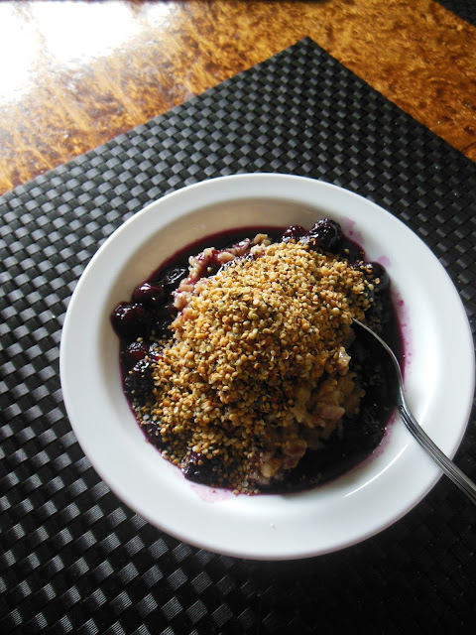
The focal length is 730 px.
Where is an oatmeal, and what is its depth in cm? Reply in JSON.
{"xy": [252, 355], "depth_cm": 33.0}
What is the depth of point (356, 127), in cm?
47.9
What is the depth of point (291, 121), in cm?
48.4
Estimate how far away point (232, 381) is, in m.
0.33
